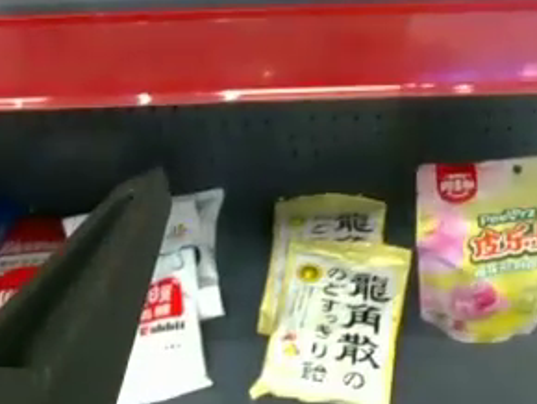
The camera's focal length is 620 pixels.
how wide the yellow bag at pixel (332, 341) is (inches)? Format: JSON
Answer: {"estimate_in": 4.8}
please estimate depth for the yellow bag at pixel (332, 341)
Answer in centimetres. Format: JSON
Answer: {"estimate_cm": 60.5}
